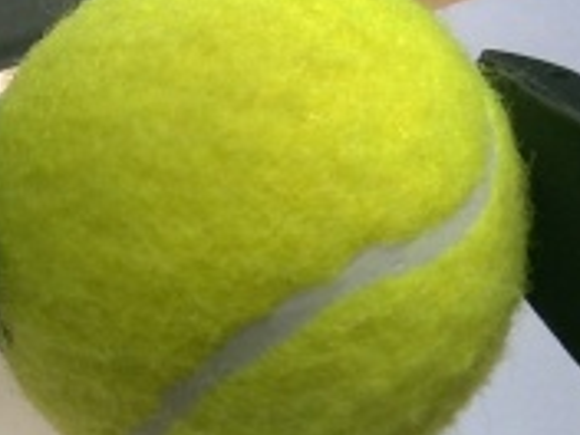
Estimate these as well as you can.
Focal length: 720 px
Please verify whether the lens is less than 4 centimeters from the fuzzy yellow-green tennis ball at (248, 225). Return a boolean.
False
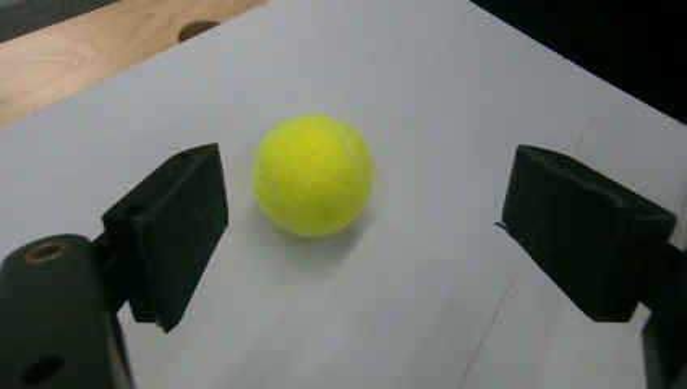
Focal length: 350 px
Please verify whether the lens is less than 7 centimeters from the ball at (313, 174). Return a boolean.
False
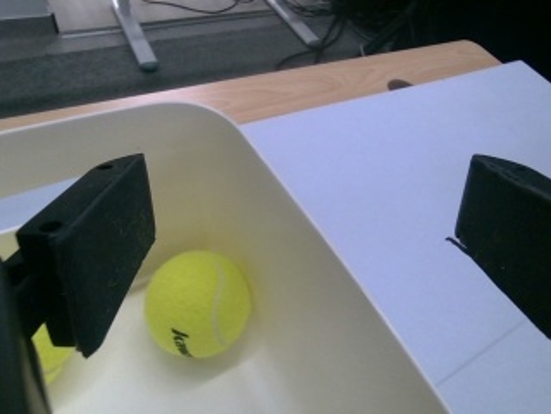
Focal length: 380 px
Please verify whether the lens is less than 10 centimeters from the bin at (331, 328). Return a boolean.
False
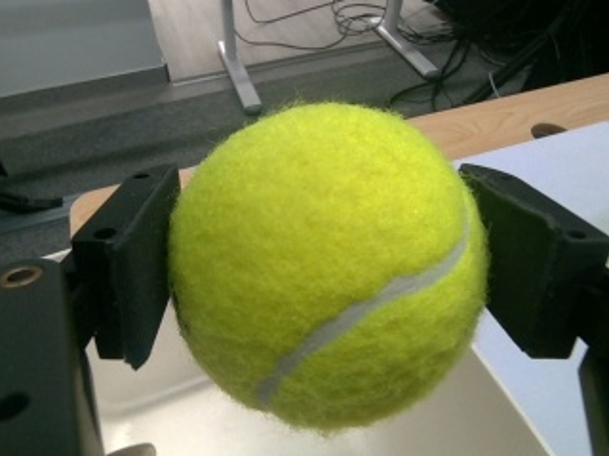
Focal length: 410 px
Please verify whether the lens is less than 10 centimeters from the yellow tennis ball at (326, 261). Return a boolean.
True
